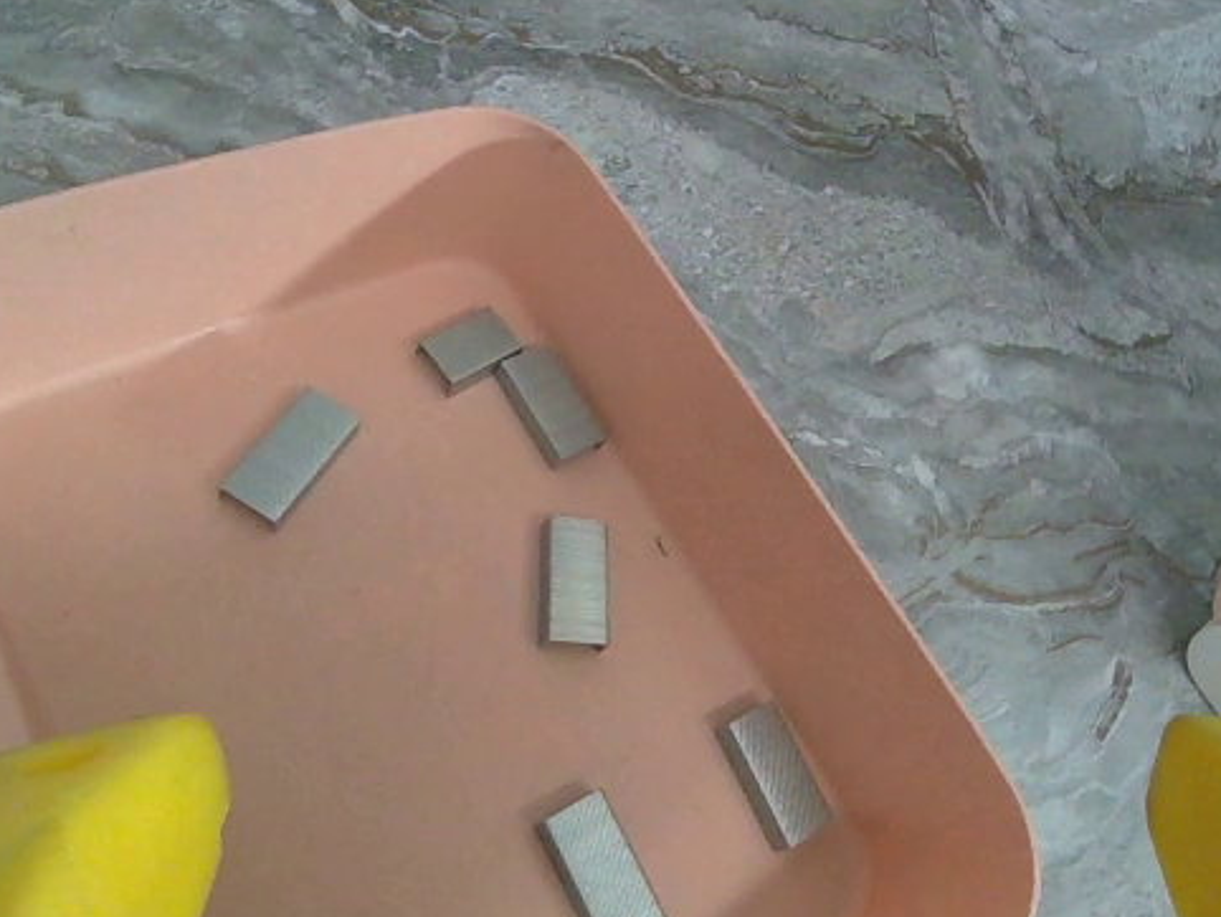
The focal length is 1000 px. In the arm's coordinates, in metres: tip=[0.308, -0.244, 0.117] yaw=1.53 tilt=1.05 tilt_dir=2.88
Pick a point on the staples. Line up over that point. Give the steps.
Staples: pixel (578, 583)
Spot straight below the gripper: (480, 887)
Error right in the picture ~ 0.012 m
Error up in the picture ~ 0.056 m
Picture right, in the arm's axes = (cos(yaw), sin(yaw)) = (cos(1.53), sin(1.53)) = (0.041, 0.999)
Picture up, in the arm's axes = (-sin(yaw), cos(yaw)) = (-0.999, 0.041)
Move = error right * picture right + error up * picture up = 0.012 * (0.041, 0.999) + 0.056 * (-0.999, 0.041) = (-0.055, 0.014) m
New position = tip + move = (0.308, -0.244) + (-0.055, 0.014) = (0.253, -0.230) m
Length of the move = sqrt((-0.055)**2 + 0.014**2) = 0.057 m
Lined up before the move (within 0.02 m)? 0.057 >= 0.02, so no
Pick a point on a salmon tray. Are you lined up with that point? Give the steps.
Salmon tray: pixel (383, 652)
Spot straight below the gripper: (480, 887)
Error right in the picture ~ -0.023 m
Error up in the picture ~ 0.038 m
Picture right, in the arm's axes = (cos(yaw), sin(yaw)) = (cos(1.53), sin(1.53)) = (0.041, 0.999)
Picture up, in the arm's axes = (-sin(yaw), cos(yaw)) = (-0.999, 0.041)
Move = error right * picture right + error up * picture up = -0.023 * (0.041, 0.999) + 0.038 * (-0.999, 0.041) = (-0.039, -0.021) m
New position = tip + move = (0.308, -0.244) + (-0.039, -0.021) = (0.269, -0.265) m
Length of the move = sqrt((-0.039)**2 + (-0.021)**2) = 0.044 m
Lined up (within 0.02 m)? 0.044 >= 0.02, so no
